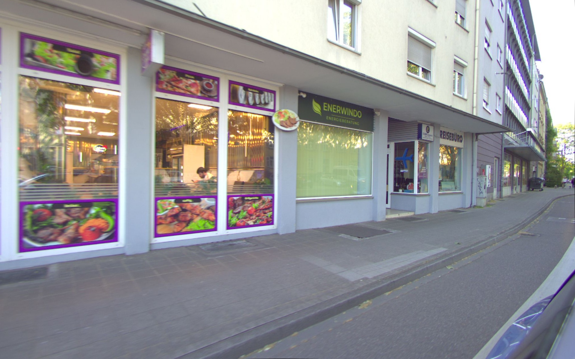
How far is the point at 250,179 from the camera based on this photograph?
263 inches

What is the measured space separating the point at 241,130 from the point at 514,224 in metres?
8.59

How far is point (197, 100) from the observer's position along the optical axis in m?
5.38

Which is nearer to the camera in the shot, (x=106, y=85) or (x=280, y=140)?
(x=106, y=85)

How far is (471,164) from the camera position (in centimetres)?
1264

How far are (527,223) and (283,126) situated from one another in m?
8.89

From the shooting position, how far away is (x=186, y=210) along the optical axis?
17.4 feet

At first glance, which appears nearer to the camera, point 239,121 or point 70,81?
point 70,81

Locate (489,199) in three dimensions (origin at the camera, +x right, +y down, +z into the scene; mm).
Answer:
(10755, 1189, 15505)

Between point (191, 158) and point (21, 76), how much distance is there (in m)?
5.47

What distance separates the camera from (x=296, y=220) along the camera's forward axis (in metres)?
6.86

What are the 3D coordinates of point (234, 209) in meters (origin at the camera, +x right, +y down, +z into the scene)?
(-0.97, 0.64, 5.86)

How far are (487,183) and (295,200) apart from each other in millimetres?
10890

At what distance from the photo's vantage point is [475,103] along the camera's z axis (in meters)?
12.8

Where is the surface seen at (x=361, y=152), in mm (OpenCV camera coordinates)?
(2391, -710, 9193)

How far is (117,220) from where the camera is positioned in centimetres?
466

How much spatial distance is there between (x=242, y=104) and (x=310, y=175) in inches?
113

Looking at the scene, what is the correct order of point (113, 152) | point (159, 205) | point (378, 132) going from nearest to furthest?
point (159, 205)
point (378, 132)
point (113, 152)

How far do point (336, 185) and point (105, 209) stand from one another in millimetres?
5821

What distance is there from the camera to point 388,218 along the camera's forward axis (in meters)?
8.82

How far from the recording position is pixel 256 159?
23.8ft

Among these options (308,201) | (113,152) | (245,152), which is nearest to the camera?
(308,201)

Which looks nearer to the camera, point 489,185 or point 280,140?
point 280,140
